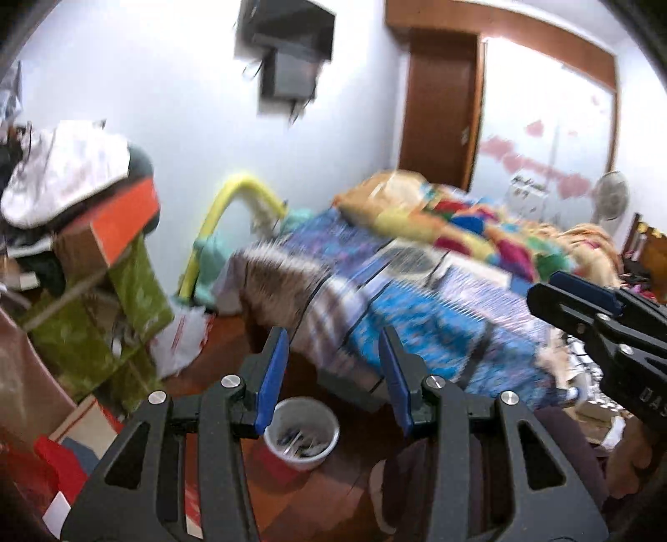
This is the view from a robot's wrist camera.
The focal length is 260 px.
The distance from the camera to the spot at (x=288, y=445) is 62.4 cm.
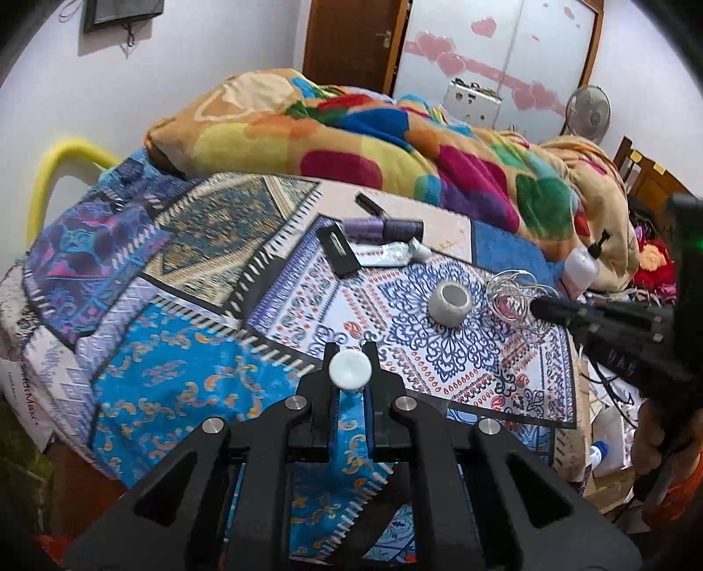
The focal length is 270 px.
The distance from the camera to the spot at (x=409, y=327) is 22.9 cm.
